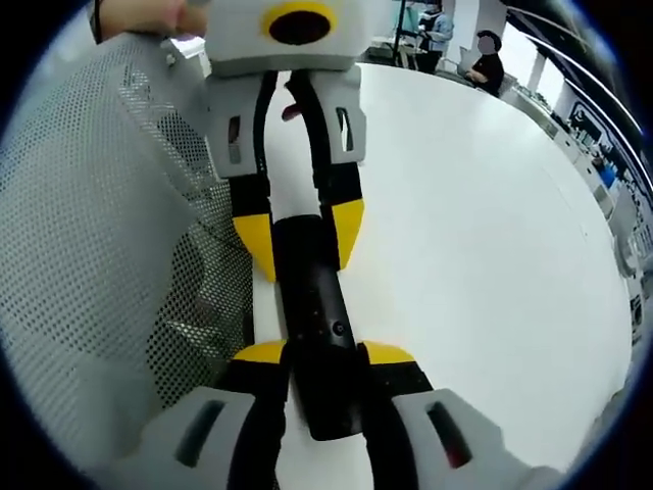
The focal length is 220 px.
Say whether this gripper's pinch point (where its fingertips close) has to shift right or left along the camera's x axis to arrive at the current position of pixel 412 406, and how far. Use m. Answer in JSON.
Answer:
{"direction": "right", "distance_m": 0.018}

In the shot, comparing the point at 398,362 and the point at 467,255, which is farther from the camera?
the point at 467,255

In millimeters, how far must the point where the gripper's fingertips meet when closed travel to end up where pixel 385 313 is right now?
34

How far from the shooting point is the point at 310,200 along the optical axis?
18.6 centimetres

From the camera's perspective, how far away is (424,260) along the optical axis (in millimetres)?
158

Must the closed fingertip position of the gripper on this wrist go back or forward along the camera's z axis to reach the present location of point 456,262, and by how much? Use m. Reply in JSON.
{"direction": "forward", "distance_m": 0.029}

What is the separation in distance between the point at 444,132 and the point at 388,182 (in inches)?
7.23

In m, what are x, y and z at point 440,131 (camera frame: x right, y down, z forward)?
(0.182, -0.179, 0.267)

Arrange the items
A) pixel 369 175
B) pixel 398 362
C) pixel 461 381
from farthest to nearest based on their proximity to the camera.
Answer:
pixel 369 175 → pixel 461 381 → pixel 398 362

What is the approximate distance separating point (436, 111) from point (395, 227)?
1.026 ft

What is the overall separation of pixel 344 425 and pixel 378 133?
0.299 metres

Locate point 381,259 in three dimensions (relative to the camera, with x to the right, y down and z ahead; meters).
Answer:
(0.043, 0.011, 0.159)

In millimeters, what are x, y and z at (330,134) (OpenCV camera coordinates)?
(3, -64, 112)

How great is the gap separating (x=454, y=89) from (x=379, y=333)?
2.346 ft

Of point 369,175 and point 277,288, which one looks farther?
point 369,175

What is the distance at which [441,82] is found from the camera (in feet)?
1.518

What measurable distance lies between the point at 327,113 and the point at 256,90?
0.043 m

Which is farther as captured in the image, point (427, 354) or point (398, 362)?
point (427, 354)

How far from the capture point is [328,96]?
10.4 cm

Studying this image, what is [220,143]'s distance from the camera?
9.8cm

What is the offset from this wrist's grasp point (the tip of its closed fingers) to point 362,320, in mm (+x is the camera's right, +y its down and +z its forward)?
(15, -5, 9)

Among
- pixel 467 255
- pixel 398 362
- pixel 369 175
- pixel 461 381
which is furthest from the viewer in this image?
pixel 369 175

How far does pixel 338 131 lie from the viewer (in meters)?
0.113

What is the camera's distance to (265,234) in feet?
0.405

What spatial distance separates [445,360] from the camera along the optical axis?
0.119m

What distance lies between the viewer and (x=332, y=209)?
0.128 meters

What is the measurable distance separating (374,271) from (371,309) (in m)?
0.029
